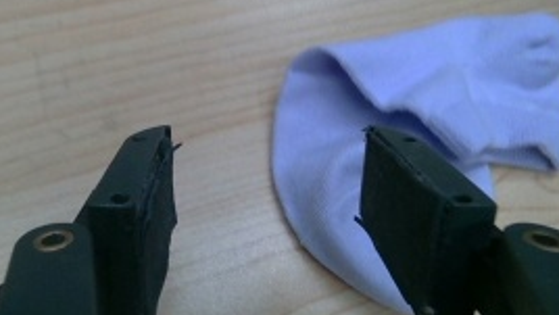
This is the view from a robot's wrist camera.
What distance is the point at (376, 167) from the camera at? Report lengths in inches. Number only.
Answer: 3.9
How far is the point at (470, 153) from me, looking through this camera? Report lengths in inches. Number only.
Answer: 6.1
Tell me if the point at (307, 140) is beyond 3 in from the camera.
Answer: Yes
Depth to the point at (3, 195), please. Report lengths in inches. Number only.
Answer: 5.2
